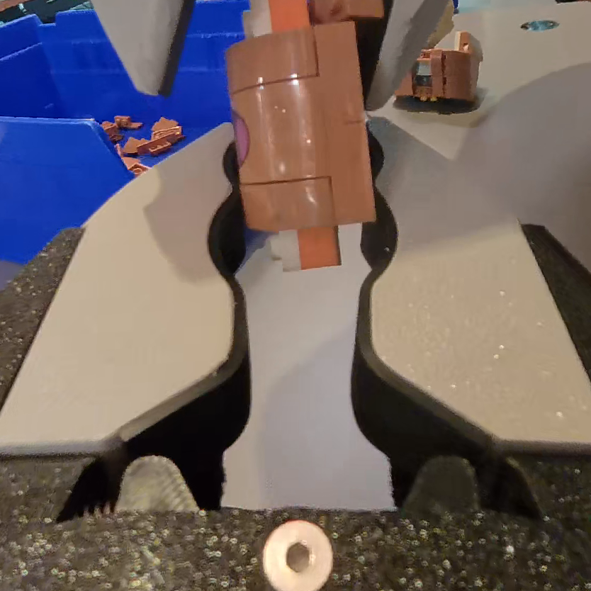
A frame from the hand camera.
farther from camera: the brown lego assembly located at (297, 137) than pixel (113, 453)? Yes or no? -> yes
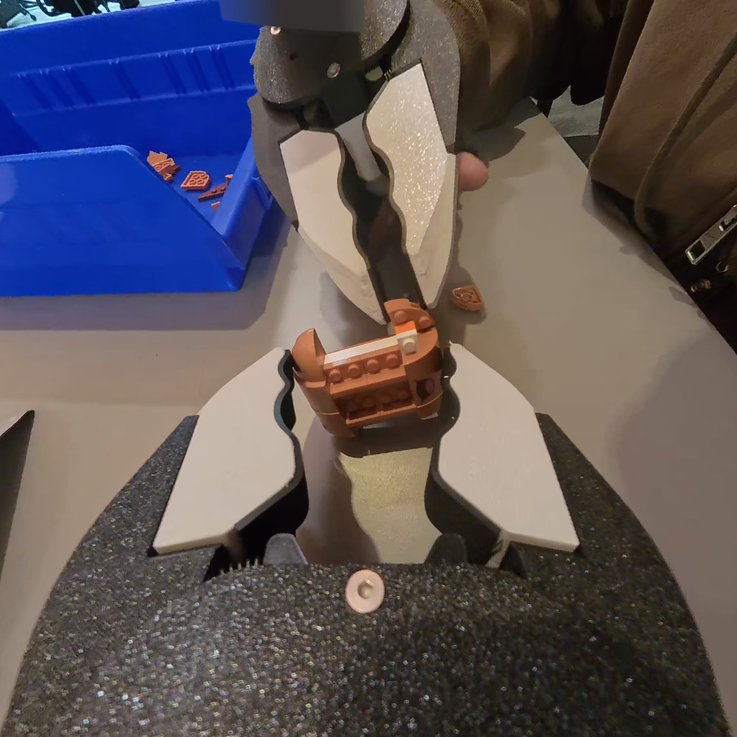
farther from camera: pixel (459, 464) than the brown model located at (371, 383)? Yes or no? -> no
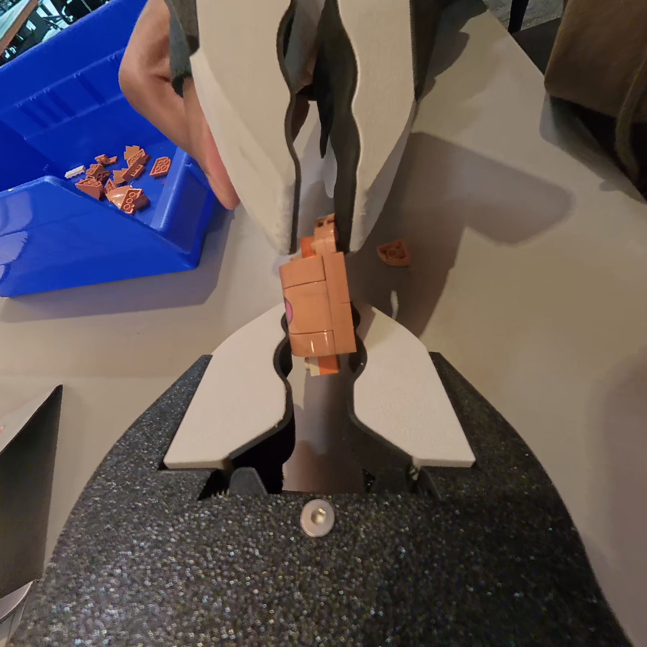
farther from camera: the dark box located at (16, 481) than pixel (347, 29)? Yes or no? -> yes
